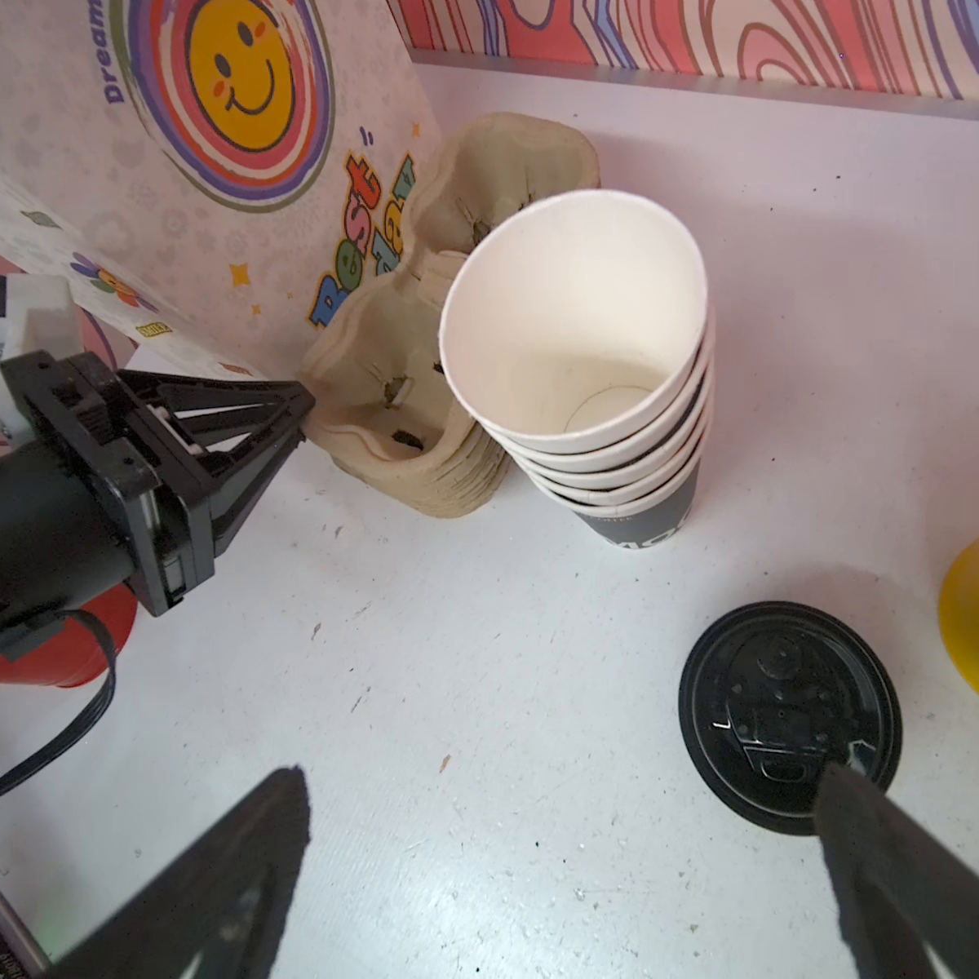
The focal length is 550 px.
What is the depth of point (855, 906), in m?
0.088
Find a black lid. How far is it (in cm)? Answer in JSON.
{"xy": [786, 688], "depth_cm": 25.9}
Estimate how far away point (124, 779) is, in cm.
36.9
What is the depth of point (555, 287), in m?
0.217
